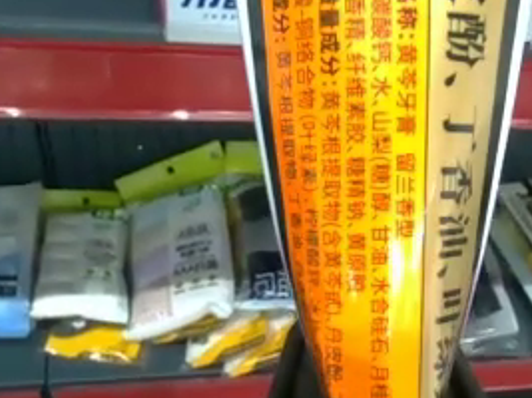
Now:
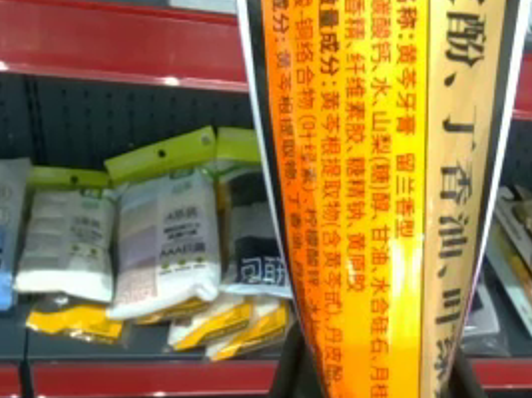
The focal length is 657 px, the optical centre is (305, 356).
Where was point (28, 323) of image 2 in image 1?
[47, 348]
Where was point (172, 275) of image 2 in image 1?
[186, 294]
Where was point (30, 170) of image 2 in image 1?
[42, 194]
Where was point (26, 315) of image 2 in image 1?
[45, 340]
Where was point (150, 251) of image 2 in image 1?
[163, 270]
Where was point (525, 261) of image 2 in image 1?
out of view
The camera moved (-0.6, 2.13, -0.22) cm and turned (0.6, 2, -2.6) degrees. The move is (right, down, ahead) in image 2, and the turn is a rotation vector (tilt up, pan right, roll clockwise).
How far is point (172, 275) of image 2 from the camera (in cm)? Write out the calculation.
In image 1: (186, 294)
Lens distortion: small
Without the rotation = (186, 294) rotated by (-0.6, -2, 2.6) degrees = (165, 295)
Parallax in y = 295 − 275 = 20 px
Pixels from centre = 295 − 356 = -61 px
Depth = (focal length × move down − pixels from centre × move ahead) ÷ parallax = (657 × 2.13 − (-61) × (-0.22)) ÷ 20 = (1399.41 − 13.42) ÷ 20 = 1385.99 ÷ 20 = 69.3 cm
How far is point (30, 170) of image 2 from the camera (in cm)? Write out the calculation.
In image 1: (42, 194)
Lens distortion: small
Without the rotation = (42, 194) rotated by (-0.6, -2, 2.6) degrees = (23, 187)
Parallax in y = 187 − 170 = 17 px
Pixels from centre = 187 − 356 = -169 px
Depth = (focal length × move down − pixels from centre × move ahead) ÷ parallax = (657 × 2.13 − (-169) × (-0.22)) ÷ 17 = (1399.41 − 37.18) ÷ 17 = 1362.23 ÷ 17 = 80.1 cm
